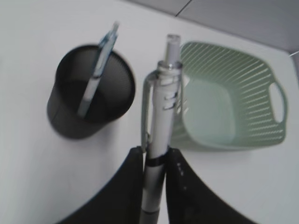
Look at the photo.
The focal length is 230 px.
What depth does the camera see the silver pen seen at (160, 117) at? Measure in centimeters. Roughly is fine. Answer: 10 cm
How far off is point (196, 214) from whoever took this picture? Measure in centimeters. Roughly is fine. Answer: 6 cm
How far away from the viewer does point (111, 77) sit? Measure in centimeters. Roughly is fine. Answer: 26 cm
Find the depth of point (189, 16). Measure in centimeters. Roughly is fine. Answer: 46 cm
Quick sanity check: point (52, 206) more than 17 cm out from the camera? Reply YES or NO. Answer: YES
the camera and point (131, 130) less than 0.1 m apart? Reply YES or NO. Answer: NO
